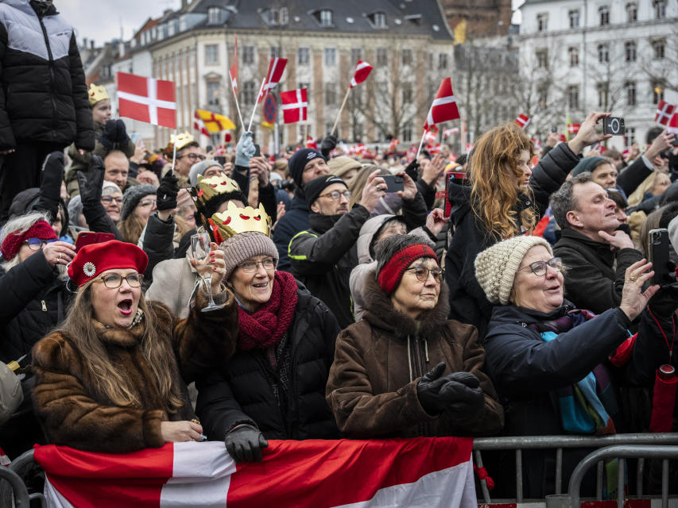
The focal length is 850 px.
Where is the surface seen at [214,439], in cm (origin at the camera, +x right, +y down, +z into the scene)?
(-60, 89, 405)

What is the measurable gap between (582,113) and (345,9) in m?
24.5

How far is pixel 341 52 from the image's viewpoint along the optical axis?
74.3 meters

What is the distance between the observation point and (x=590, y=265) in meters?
5.08

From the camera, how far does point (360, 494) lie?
3918 millimetres

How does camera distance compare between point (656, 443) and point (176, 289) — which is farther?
point (176, 289)

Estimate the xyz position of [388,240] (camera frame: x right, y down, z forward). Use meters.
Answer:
(0.25, -0.07, 4.34)

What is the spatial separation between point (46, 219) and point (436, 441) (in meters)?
2.81

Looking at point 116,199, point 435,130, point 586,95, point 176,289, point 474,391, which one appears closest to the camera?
point 474,391

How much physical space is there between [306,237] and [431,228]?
2.71ft

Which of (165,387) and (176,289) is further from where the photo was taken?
(176,289)

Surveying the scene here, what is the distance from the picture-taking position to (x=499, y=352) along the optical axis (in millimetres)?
3988

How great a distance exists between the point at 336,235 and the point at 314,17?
2881 inches

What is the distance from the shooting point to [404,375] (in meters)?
3.98

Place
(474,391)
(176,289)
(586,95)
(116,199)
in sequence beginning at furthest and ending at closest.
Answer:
1. (586,95)
2. (116,199)
3. (176,289)
4. (474,391)

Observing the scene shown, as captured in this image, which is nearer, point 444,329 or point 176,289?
point 444,329

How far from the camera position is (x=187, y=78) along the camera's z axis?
75.5 meters

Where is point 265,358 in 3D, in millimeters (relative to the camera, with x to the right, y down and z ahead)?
(-371, 531, 4299)

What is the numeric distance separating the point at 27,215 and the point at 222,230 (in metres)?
1.30

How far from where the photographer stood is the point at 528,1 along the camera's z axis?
72.0m

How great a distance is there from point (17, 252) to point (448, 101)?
4661 mm

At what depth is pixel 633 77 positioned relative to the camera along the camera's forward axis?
64.5 meters

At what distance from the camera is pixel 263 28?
195 ft
